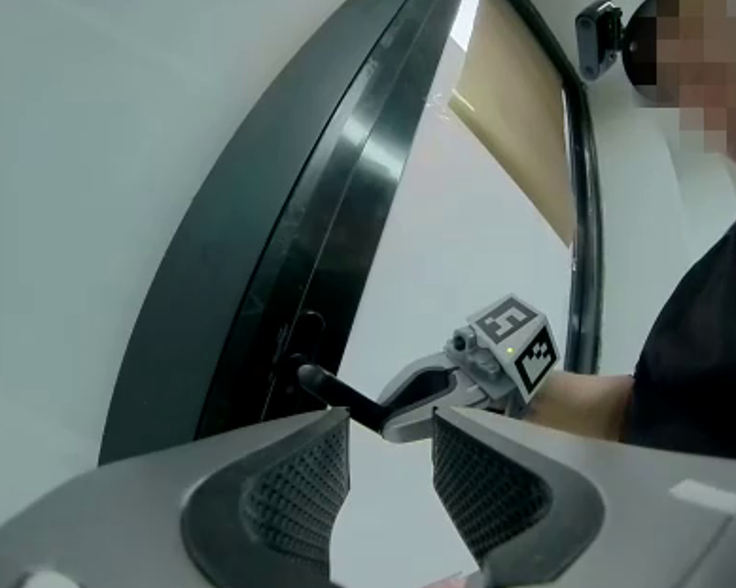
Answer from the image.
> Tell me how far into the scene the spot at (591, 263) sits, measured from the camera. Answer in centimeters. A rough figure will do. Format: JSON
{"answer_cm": 73}
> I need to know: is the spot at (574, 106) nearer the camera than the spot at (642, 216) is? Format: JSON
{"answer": false}
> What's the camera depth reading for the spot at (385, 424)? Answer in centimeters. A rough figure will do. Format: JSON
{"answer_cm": 24}
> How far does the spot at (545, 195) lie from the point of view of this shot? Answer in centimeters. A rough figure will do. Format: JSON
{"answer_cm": 66}
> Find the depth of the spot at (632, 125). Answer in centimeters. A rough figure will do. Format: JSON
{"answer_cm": 74}
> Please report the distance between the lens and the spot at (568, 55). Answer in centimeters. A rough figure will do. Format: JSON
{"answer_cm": 84}
